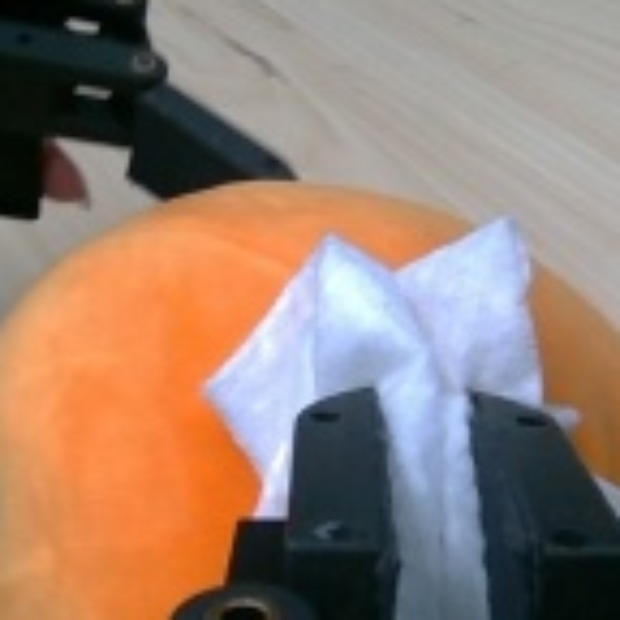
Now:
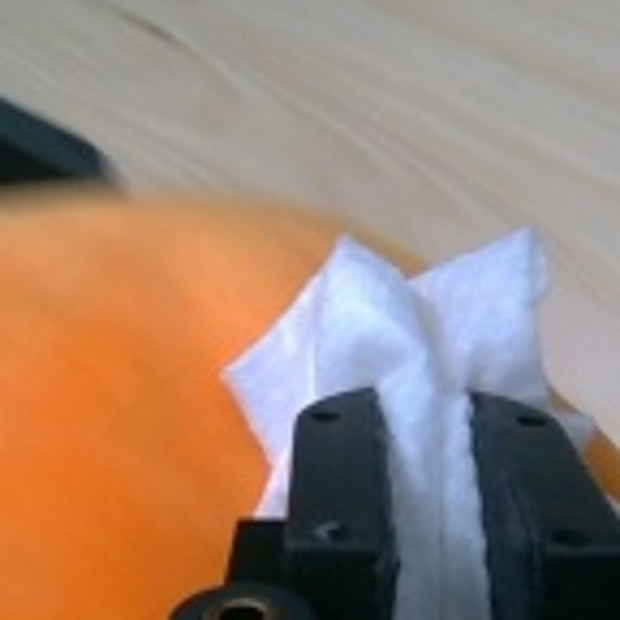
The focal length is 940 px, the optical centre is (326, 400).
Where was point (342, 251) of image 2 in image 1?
moved
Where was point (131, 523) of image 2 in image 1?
hidden
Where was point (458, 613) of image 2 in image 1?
moved
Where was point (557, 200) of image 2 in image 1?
out of view
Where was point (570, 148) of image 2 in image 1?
out of view
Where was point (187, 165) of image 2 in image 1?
hidden
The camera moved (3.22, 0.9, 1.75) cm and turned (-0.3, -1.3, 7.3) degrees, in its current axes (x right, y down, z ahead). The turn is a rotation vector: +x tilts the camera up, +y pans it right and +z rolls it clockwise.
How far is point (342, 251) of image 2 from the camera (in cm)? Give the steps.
Match in image 1: it moved, so can't triangulate
Depth ≈ 12.5 cm
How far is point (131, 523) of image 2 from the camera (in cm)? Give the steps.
Match in image 1: hidden, so can't triangulate
Depth ≈ 10.8 cm
